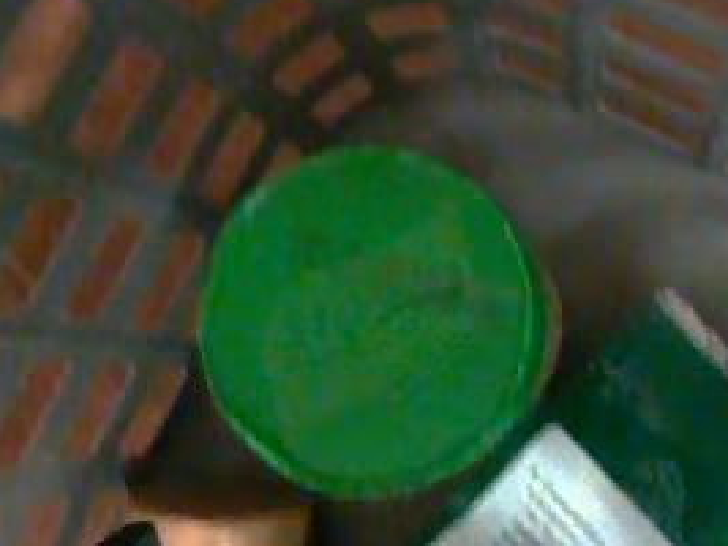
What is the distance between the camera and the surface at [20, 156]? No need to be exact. 162 millimetres
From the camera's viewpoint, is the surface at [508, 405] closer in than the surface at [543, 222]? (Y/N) Y
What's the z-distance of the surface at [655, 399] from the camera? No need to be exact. 202 millimetres
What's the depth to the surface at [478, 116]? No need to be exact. 243 millimetres
